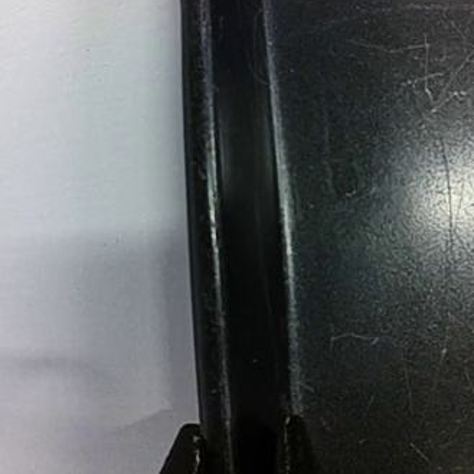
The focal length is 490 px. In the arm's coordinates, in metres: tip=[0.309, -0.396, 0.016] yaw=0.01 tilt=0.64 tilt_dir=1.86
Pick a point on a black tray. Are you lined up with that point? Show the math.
Black tray: pixel (441, 90)
Where the gripper would land if lowered straight down: (237, 444)
Offset right in the image ≈ 0.046 m
Offset up in the image ≈ 0.076 m
Image right, in the arm's axes = (cos(yaw), sin(yaw)) = (cos(0.01), sin(0.01)) = (1.000, 0.010)
Image up, in the arm's axes = (-sin(yaw), cos(yaw)) = (-0.010, 1.000)
Move = offset right × image right + offset up × image up = 0.046 × (1.000, 0.010) + 0.076 × (-0.010, 1.000) = (0.045, 0.076) m
New position = tip + move = (0.309, -0.396) + (0.045, 0.076) = (0.354, -0.320) m
Length of the move = √(0.045² + 0.076²) = 0.088 m
Lined up (within 0.02 m)? 0.088 ≥ 0.02, so no
